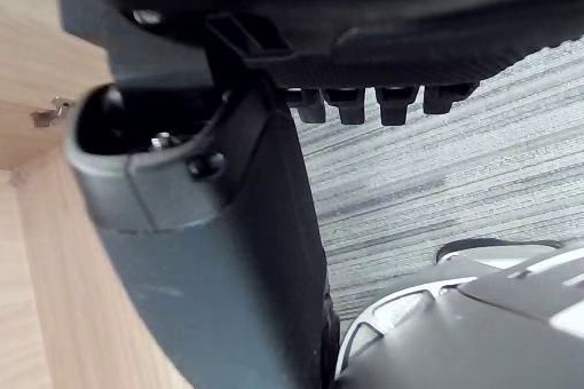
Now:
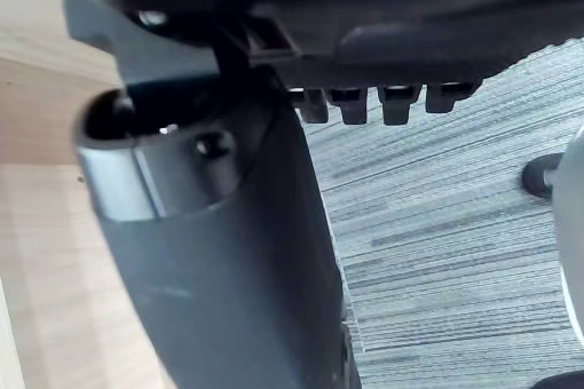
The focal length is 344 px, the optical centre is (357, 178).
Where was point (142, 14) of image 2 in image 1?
on the gripper
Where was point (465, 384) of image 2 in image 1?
hidden
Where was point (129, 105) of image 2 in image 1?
on the gripper
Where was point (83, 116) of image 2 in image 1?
on the gripper
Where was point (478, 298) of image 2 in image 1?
hidden
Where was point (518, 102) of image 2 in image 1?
hidden
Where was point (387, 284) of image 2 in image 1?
hidden
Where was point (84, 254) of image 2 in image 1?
out of view
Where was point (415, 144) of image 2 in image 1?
hidden
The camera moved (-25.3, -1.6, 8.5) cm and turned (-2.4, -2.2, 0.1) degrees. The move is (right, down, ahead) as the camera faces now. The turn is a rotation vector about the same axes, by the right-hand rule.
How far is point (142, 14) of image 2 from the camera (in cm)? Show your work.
In image 1: it moves with the camera, so can't triangulate
Depth ≈ 4.6 cm
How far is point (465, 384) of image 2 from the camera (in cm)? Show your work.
In image 1: hidden, so can't triangulate
Depth ≈ 57.8 cm
